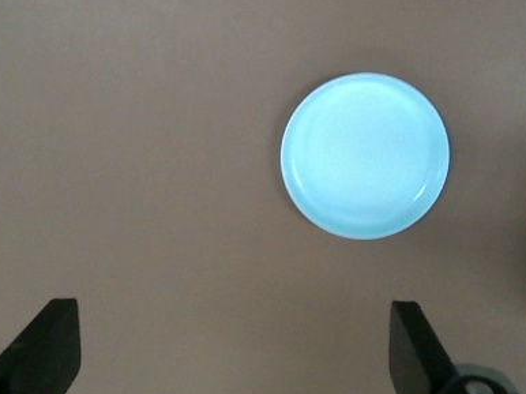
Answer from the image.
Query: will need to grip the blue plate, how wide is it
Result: 189 mm
